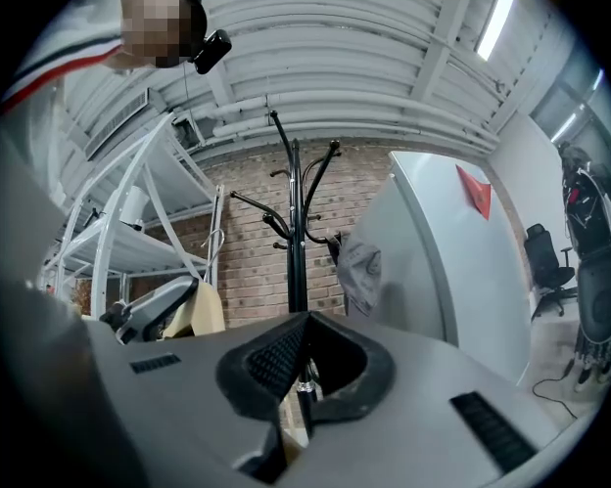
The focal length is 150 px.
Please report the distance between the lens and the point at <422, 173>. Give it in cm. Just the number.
31.1
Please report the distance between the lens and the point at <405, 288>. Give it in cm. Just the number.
37.0
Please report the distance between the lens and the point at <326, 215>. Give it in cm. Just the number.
98.5
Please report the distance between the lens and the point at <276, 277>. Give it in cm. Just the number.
86.6
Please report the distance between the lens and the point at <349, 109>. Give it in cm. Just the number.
100.0
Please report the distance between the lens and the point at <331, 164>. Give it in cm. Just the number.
113.0
